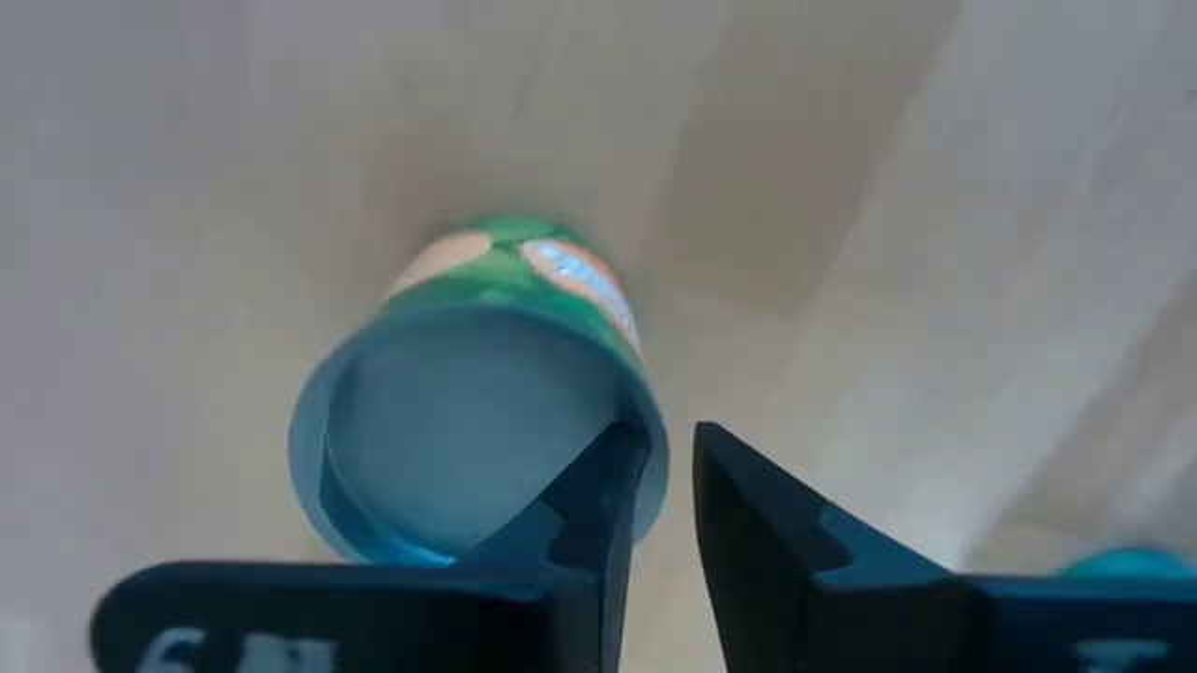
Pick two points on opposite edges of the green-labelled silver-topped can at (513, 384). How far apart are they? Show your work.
Actual size ≈ 6.3 cm
Endpoints: (294, 415), (643, 366)
Size in pixels = sqrt((643 - 294)^2 + (415 - 366)^2) = 352 px
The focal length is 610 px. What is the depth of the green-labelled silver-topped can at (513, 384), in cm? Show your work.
Distance = focal length * actual size / size in pixels = 610 * 6.3 / 352 = 10.9 cm
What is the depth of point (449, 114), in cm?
13.0
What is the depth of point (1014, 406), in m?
0.17
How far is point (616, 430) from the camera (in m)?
0.10
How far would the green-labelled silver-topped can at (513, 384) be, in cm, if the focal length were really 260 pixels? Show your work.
Distance = focal length * actual size / size in pixels = 260 * 6.3 / 352 = 4.7 cm
